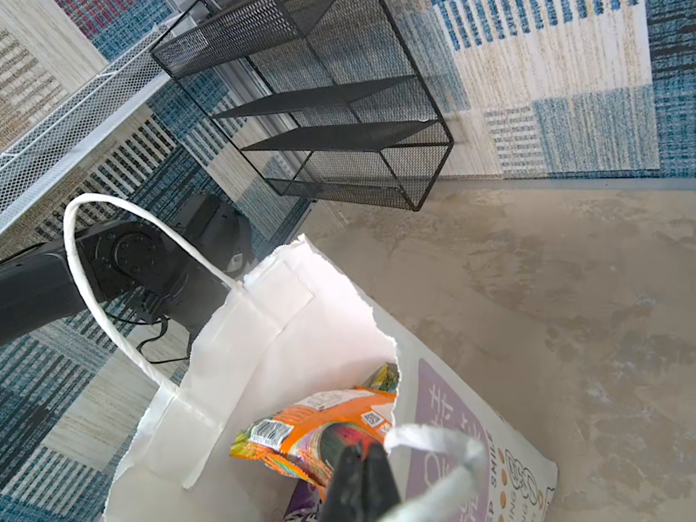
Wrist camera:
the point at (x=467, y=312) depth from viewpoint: 51.1 cm
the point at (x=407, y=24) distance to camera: 53.2 cm
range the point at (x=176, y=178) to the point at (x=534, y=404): 64.6 cm
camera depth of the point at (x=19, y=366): 62.9 cm
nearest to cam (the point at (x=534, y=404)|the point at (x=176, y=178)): the point at (x=534, y=404)
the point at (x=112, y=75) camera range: 62.3 cm
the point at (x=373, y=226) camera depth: 71.5 cm
